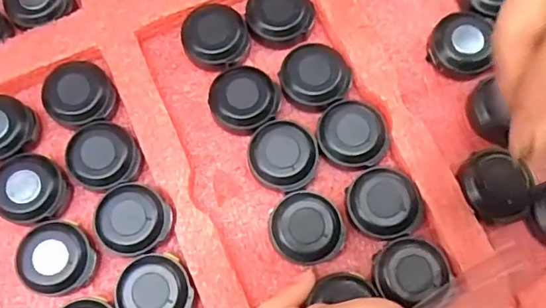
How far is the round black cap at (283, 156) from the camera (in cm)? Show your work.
Edge pixels: (284, 120), (284, 192)
Real span ≈ 3.0 cm
Span in the image = 192 - 120 = 72 px
Focal length ≈ 530 px
Distance from the camera = focal length · real span / span in the image = 530 · 3.0 / 72 = 22.1 cm
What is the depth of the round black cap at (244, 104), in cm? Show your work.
Edge pixels: (207, 100), (280, 100)
Real span ≈ 3.1 cm
Span in the image = 280 - 207 = 73 px
Distance from the camera = focal length · real span / span in the image = 530 · 3.1 / 73 = 22.5 cm
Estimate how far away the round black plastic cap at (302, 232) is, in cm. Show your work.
Edge pixels: (269, 230), (346, 231)
Real span ≈ 3.2 cm
Span in the image = √((346 - 269)² + (231 - 230)²) = 77 px
Distance from the camera = focal length · real span / span in the image = 530 · 3.2 / 77 = 22.0 cm
